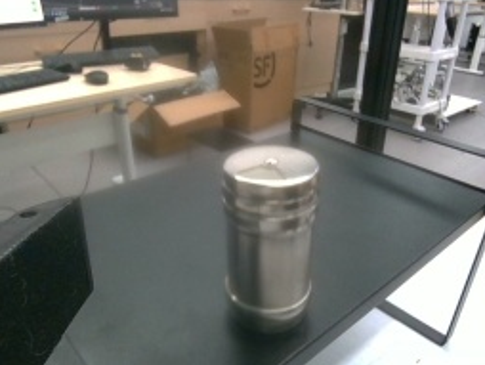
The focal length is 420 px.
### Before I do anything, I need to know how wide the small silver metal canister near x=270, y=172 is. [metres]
0.035 m, roughly.

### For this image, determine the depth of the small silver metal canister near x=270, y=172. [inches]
I'd say 6.4 in.

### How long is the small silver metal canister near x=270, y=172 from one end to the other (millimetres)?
Probably 85 mm.

